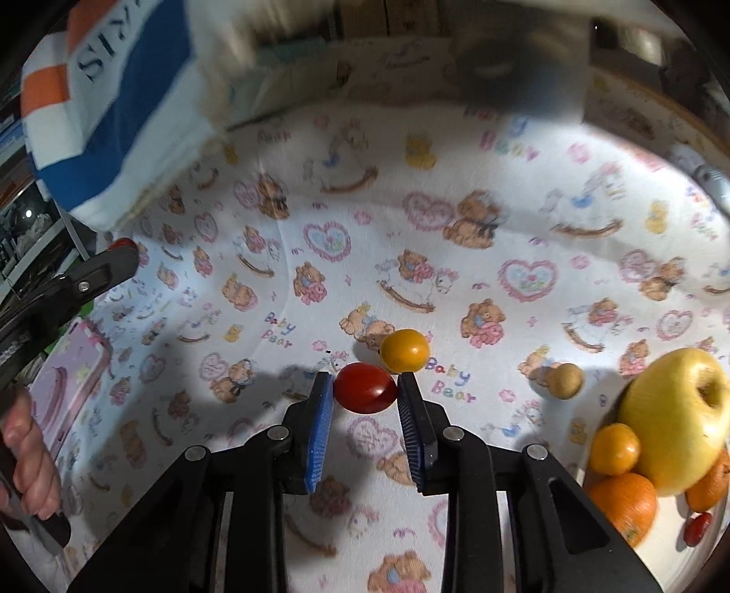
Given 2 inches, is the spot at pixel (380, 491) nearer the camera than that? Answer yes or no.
no
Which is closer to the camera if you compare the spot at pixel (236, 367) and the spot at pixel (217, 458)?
The spot at pixel (217, 458), by the look of it.
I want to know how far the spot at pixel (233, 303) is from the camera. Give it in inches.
Roughly 9 inches.
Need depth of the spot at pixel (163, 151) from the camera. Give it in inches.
Its depth is about 4 inches.
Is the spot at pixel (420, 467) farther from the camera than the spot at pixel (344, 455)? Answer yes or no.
no
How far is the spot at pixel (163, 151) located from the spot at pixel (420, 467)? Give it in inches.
7 inches or so.
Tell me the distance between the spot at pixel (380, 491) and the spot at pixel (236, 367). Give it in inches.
roughly 5 inches
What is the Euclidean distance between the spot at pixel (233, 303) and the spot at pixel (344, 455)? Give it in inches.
It comes to 7 inches.
